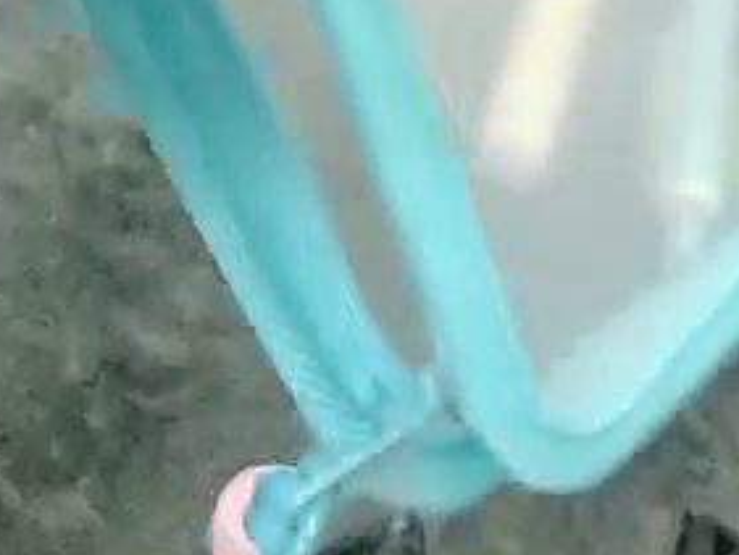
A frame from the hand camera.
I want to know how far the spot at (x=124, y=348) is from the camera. 24.5 centimetres
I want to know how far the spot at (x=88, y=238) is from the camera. 24.8 centimetres
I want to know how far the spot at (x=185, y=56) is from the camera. 15.1 centimetres
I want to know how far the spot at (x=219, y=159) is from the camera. 15.4 centimetres
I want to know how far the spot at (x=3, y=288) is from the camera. 24.5 centimetres
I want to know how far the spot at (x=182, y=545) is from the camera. 24.1 centimetres
